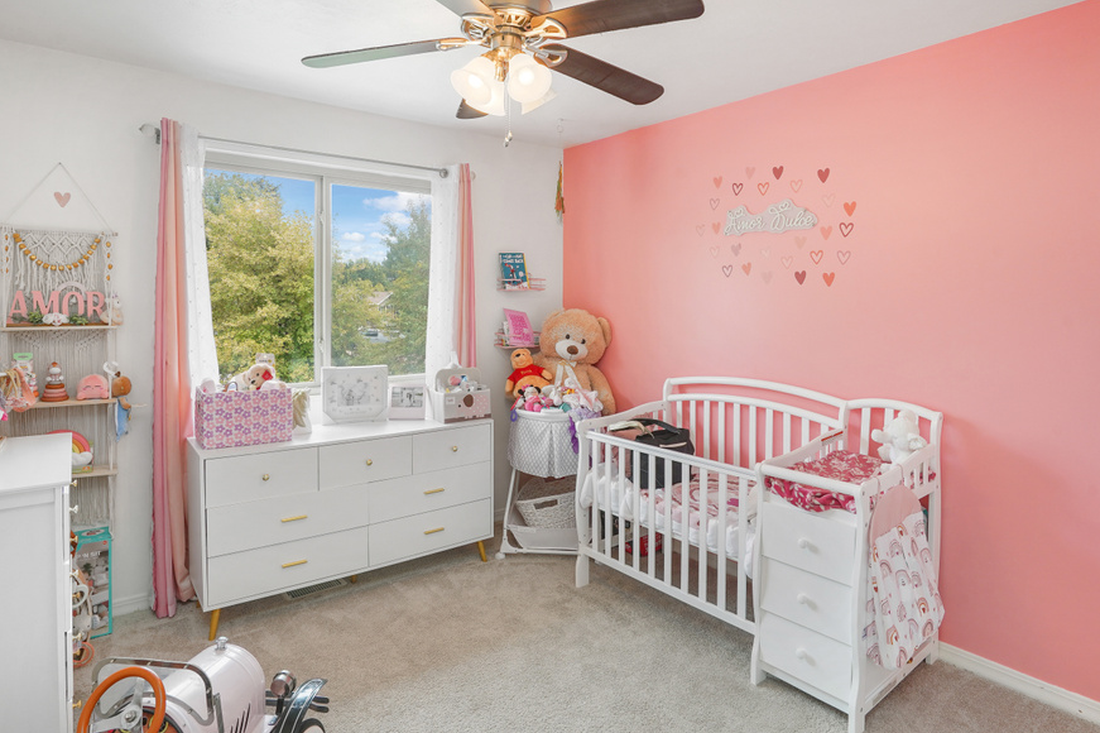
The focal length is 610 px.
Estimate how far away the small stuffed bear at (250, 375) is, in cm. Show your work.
Endpoints: (236, 390), (274, 368)
Actual size ≈ 21.1 cm
Size in pixels = √((274 - 236)² + (390 - 368)²) = 44 px
Depth = focal length × actual size / size in pixels = 610 × 21.1 / 44 = 292.5 cm
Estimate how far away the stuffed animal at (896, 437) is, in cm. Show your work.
Endpoints: (878, 452), (918, 424)
Actual size ≈ 19.6 cm
Size in pixels = √((918 - 878)² + (452 - 424)²) = 49 px
Depth = focal length × actual size / size in pixels = 610 × 19.6 / 49 = 244.0 cm
